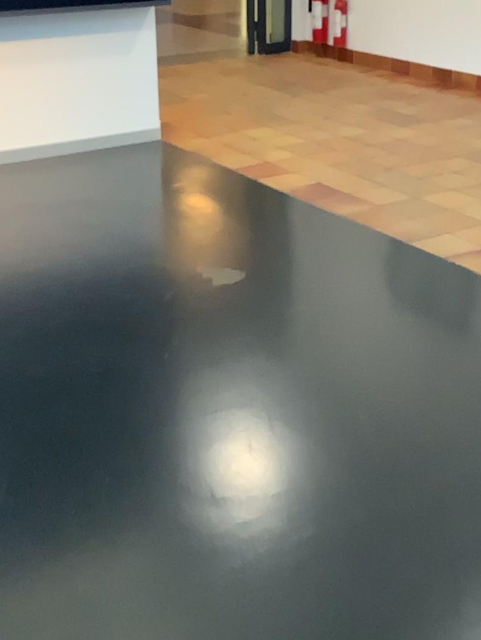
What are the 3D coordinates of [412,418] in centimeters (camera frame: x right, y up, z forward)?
(51, -29, 305)

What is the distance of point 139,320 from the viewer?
3689mm

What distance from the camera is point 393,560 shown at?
245 centimetres

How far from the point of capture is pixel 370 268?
4.15 metres

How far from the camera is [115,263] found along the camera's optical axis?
4185mm

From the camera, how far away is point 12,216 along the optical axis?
15.5ft

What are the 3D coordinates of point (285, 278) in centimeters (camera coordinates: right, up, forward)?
(18, 17, 406)

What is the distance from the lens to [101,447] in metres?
2.91

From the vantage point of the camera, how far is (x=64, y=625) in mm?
2253

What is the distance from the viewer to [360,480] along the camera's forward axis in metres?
2.75

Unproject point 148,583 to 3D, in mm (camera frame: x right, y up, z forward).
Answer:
(-209, -596, 2378)

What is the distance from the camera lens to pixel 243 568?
2.42 m
